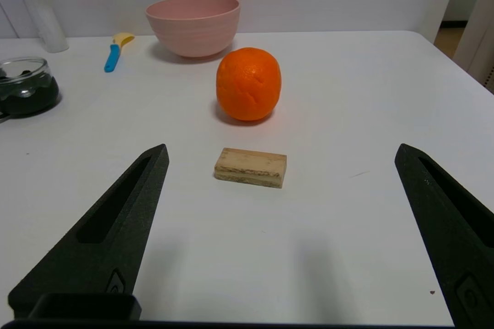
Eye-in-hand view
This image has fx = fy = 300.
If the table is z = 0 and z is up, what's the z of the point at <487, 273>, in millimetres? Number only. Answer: 129
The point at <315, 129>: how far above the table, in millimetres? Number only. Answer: 0
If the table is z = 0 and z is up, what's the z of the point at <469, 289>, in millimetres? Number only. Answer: 121
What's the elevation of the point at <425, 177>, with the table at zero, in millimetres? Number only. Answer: 126
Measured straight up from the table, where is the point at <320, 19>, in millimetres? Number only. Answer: 23
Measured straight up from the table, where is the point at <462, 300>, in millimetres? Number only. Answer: 116
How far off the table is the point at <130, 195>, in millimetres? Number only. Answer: 128
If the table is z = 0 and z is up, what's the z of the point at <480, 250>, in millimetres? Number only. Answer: 131
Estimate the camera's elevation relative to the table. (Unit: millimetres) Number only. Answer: 194
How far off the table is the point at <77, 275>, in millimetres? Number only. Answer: 134
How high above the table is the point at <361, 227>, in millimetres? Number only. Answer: 0
